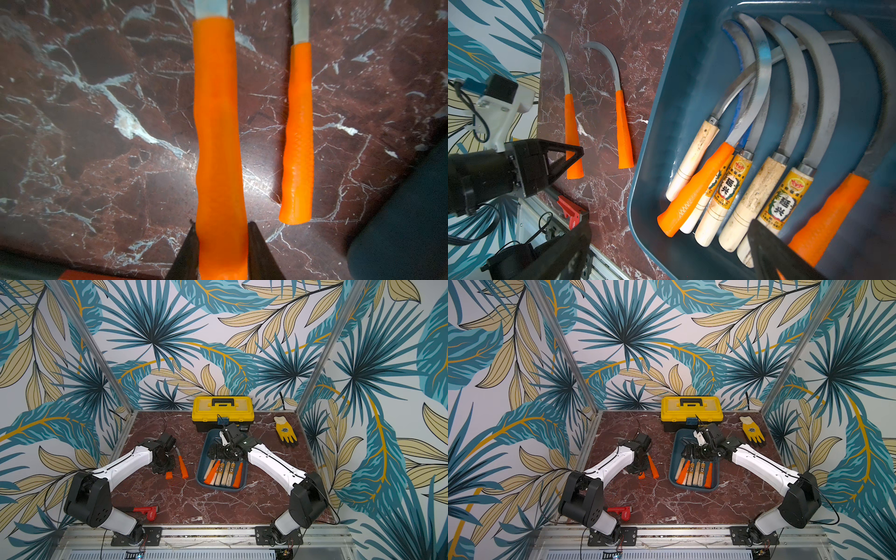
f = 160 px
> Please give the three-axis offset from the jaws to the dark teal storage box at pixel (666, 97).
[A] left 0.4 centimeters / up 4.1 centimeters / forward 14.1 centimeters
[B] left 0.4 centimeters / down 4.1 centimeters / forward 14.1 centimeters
A
